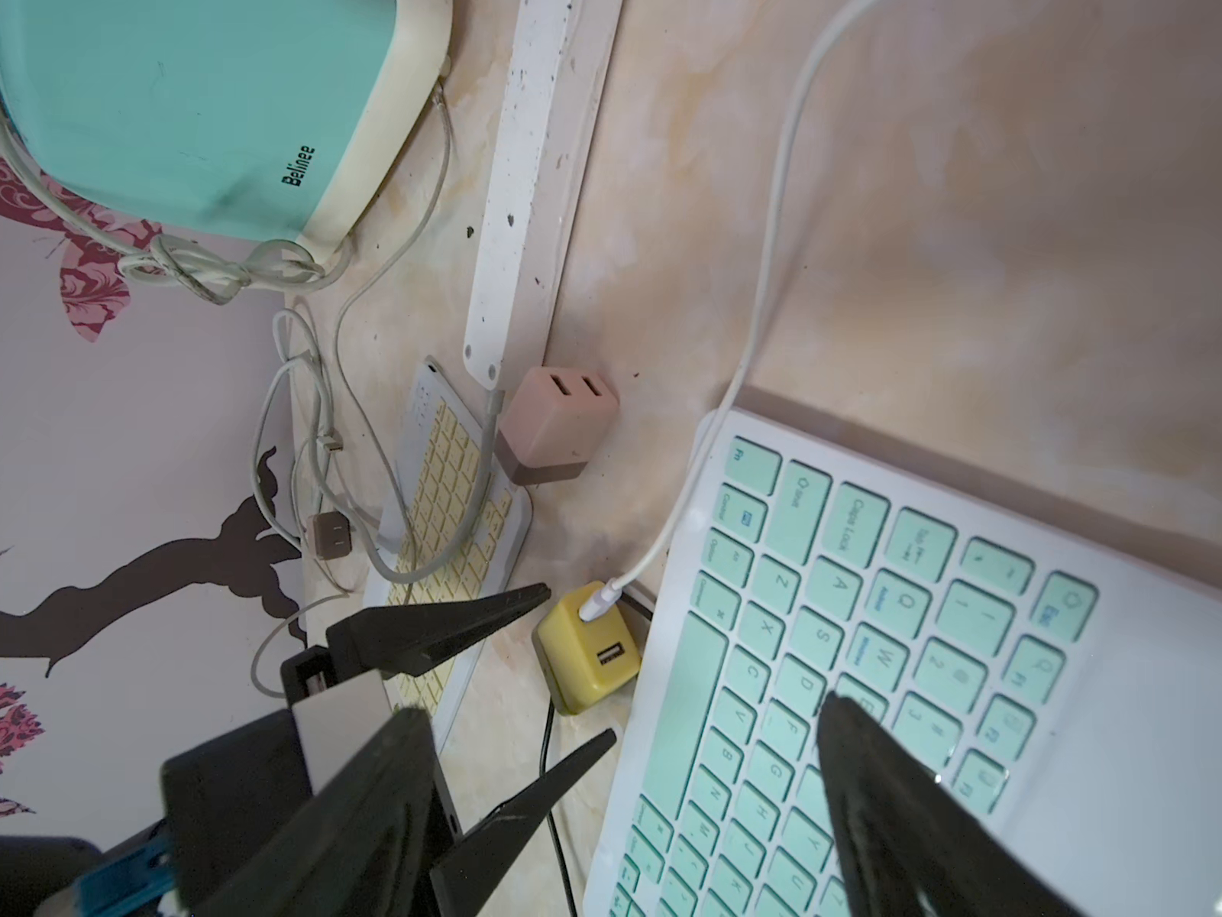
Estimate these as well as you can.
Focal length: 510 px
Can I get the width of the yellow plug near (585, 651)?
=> Approximately 1.7 in.
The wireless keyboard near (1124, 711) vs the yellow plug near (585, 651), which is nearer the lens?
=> The wireless keyboard.
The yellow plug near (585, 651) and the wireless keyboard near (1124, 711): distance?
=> Approximately 6.5 in.
